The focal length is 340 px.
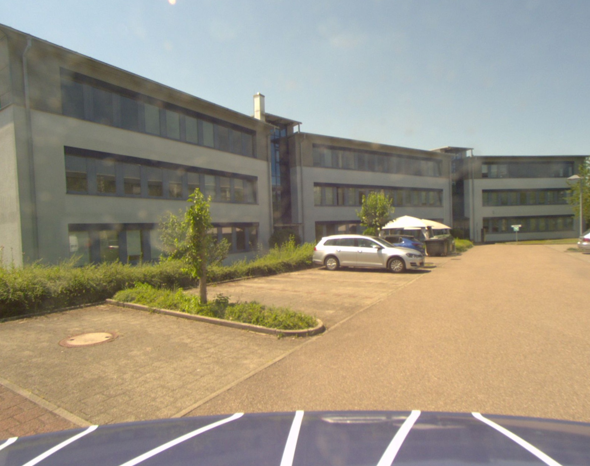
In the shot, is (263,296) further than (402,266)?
No

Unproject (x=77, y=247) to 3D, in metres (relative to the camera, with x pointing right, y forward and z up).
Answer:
(-9.27, 14.79, -0.61)

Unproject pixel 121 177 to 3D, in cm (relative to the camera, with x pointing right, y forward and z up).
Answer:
(-813, 1635, 260)

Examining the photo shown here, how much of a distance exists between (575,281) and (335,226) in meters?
20.2

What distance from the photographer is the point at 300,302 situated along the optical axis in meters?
8.51

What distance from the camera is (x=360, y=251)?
44.3ft

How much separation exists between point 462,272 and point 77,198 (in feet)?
52.8

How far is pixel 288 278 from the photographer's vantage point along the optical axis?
1279 cm

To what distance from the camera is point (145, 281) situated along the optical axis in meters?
8.67

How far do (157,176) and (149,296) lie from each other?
11.9 meters

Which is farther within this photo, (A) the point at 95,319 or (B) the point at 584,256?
(B) the point at 584,256

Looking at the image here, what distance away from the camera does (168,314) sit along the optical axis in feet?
22.0

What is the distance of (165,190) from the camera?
1833cm

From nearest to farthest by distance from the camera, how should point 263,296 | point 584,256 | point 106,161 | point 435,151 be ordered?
point 263,296 → point 106,161 → point 584,256 → point 435,151

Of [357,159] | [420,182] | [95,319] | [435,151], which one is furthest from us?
[435,151]

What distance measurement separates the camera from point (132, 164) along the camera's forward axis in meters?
16.7

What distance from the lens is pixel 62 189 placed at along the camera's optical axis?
14127 mm

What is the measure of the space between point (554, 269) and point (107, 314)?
15192 mm

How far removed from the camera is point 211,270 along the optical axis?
478 inches

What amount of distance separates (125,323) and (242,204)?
16.9 m

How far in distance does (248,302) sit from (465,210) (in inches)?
1504

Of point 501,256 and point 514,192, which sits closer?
point 501,256

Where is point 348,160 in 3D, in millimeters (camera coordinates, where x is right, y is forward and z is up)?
(5017, 31780, 6689)
